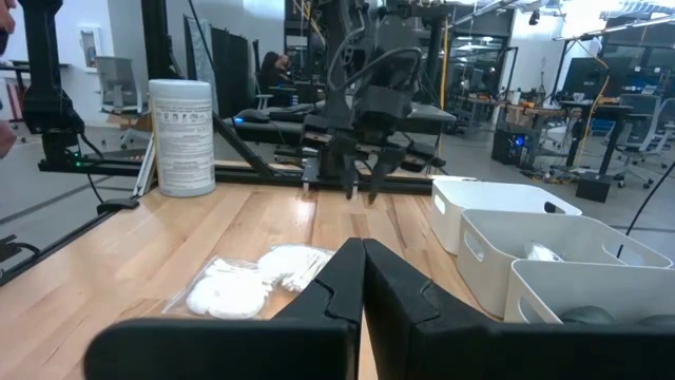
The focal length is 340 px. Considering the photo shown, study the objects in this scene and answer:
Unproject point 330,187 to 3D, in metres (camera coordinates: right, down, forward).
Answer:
(-0.006, -0.007, 0.730)

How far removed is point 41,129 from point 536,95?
15.784 feet

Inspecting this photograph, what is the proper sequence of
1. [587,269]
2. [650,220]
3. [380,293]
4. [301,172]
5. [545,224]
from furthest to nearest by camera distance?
[650,220] > [301,172] > [545,224] > [587,269] > [380,293]

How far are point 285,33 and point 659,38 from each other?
4.247 meters

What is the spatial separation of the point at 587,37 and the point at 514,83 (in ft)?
2.952

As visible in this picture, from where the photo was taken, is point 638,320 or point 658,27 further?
point 658,27

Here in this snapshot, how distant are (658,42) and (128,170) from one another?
5.386 m

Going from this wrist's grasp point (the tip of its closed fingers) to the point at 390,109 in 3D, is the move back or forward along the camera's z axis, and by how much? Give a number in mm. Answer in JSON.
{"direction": "forward", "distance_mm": 336}

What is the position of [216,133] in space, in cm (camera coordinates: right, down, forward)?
(-25.6, -12.5, 74.3)

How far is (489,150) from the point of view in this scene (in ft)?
15.219

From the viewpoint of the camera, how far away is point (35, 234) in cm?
51.5

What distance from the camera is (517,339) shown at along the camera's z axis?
0.033 metres

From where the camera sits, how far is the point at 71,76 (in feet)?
12.894

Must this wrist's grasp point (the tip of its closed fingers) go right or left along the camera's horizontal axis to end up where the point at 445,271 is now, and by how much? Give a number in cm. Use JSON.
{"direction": "right", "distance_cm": 13.9}

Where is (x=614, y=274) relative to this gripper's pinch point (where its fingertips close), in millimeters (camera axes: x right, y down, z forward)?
(273, 67, 229)

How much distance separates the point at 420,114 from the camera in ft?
3.704

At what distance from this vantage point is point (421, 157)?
48.4 centimetres

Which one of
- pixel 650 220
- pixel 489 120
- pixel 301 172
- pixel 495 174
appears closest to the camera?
pixel 301 172

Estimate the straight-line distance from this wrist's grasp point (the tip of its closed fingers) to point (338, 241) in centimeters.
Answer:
40.6

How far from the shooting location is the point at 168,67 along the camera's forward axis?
678 mm

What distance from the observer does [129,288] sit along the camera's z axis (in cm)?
37.1

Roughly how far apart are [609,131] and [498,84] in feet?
4.897

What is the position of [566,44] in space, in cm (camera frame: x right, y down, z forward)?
(293.6, -182.8, 421.1)

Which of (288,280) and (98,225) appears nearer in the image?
(288,280)

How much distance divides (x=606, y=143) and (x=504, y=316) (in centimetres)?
417.0

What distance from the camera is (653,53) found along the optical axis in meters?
3.801

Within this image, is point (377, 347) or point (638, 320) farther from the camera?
point (638, 320)
